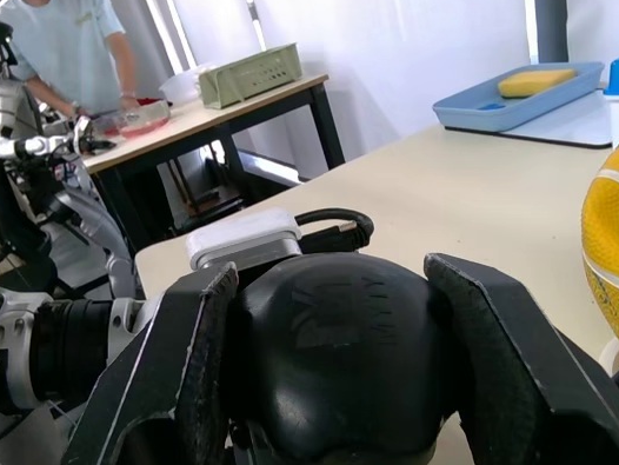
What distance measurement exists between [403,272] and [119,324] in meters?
0.245

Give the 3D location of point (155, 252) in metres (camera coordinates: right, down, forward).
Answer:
(-0.232, 0.030, 0.686)

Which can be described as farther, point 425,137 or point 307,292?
point 425,137

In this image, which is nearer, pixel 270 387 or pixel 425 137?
pixel 270 387

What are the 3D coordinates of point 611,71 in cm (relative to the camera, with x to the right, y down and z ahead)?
(31.0, -16.5, 49.1)

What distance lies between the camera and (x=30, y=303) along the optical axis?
287mm

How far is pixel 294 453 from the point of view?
66mm

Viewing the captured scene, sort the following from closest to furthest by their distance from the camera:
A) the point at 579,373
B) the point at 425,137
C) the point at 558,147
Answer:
the point at 579,373
the point at 558,147
the point at 425,137

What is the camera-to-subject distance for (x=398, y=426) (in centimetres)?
6.6

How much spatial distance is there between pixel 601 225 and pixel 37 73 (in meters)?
1.805

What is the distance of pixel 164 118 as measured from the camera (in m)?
1.533

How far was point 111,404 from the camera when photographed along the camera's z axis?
0.058 meters

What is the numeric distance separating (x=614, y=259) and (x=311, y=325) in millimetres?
201

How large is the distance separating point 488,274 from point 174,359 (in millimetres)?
52

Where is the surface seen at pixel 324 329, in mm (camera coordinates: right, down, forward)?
(2, 16, 75)

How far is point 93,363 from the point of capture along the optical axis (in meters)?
0.275

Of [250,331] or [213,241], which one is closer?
[250,331]

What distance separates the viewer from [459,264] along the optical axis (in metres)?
0.086

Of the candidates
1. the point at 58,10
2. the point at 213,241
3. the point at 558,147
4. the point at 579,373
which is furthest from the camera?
the point at 58,10

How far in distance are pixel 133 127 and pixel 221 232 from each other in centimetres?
145.3

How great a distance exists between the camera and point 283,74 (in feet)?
4.882

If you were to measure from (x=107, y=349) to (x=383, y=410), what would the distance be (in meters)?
0.256

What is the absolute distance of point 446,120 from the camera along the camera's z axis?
758mm
